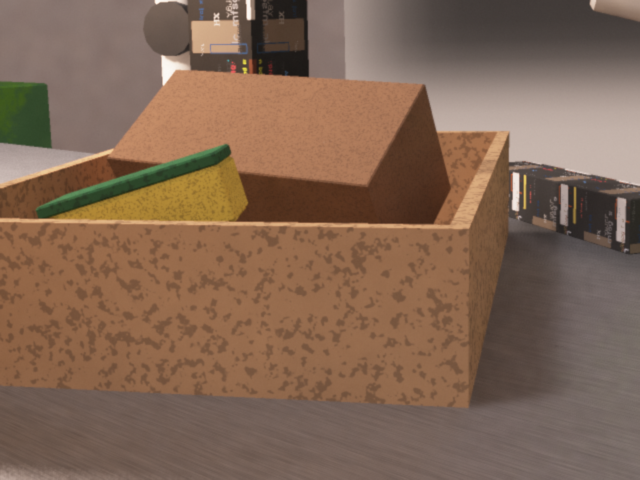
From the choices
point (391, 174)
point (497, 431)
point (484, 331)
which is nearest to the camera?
point (497, 431)

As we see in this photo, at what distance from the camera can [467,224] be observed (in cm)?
45.7

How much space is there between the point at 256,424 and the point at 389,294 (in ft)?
0.247

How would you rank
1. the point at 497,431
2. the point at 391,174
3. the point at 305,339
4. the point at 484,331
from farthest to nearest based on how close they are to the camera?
the point at 391,174
the point at 484,331
the point at 305,339
the point at 497,431

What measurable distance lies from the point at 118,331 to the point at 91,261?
3.3 cm

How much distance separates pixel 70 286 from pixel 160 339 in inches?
1.81

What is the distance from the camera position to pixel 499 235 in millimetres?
694

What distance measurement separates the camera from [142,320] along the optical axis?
484 millimetres

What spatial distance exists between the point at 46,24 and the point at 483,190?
403.3cm

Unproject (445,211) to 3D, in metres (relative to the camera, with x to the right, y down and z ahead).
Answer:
(0.092, -0.021, 0.825)

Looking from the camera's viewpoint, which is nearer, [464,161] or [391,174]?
[391,174]

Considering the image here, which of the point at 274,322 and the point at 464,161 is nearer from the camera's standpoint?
the point at 274,322

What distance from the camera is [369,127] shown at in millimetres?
627

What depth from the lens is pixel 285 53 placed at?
3.025 ft

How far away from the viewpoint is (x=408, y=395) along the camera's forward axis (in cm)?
46.6

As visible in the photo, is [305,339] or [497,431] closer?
[497,431]

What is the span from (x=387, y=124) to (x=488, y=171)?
0.062 m

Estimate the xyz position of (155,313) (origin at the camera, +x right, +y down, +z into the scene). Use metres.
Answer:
(-0.071, 0.032, 0.482)

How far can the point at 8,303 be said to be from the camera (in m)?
0.496

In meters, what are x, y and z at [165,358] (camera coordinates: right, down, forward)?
(-0.067, 0.051, 0.486)

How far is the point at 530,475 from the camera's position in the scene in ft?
1.290

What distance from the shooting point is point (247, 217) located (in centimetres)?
65.7

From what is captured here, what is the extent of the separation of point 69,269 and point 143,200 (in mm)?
49
